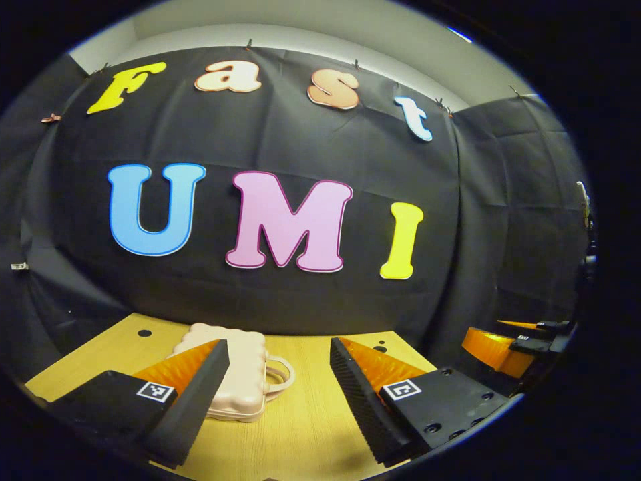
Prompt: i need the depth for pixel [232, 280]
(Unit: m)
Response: 0.583m

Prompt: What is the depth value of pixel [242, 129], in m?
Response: 0.538m

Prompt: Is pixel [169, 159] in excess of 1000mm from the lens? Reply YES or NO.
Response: NO

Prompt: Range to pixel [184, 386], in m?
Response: 0.061m

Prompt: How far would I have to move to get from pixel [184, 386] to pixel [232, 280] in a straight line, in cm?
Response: 56.4cm

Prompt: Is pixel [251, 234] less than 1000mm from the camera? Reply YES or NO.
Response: YES

